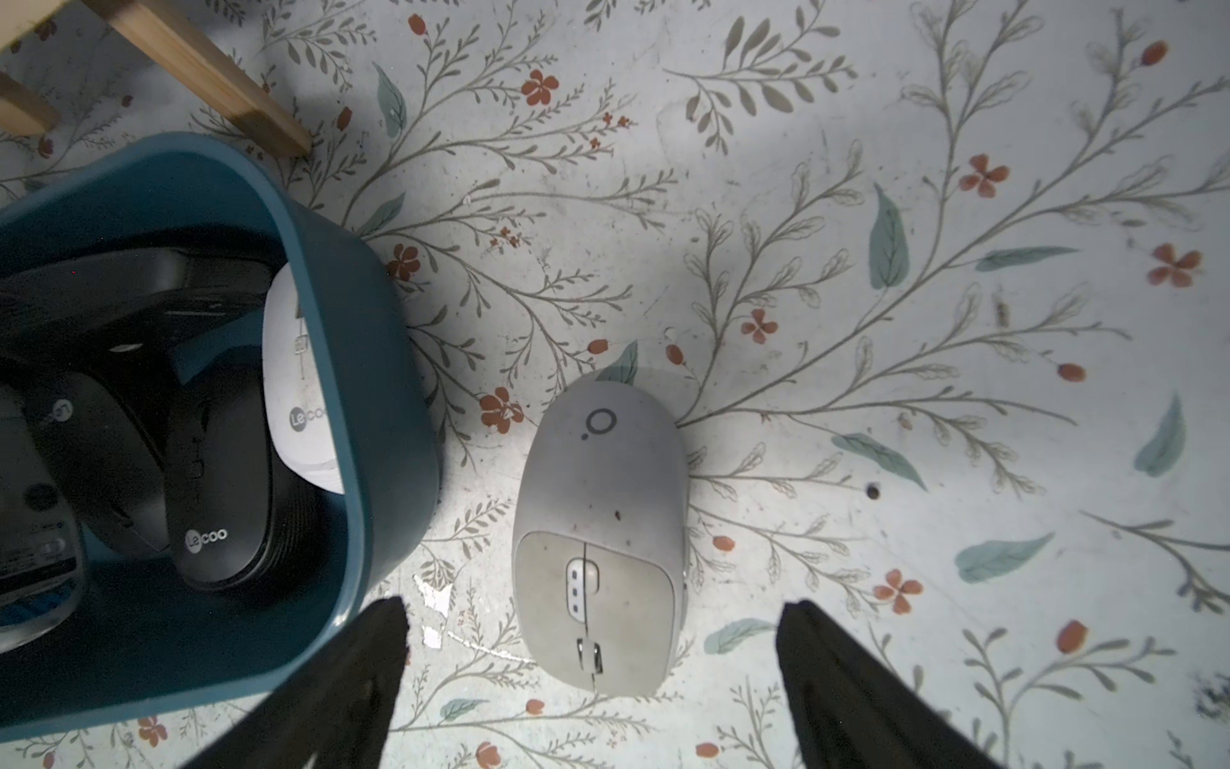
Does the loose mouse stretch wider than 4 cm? Yes
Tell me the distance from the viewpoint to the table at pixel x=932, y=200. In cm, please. 15.4
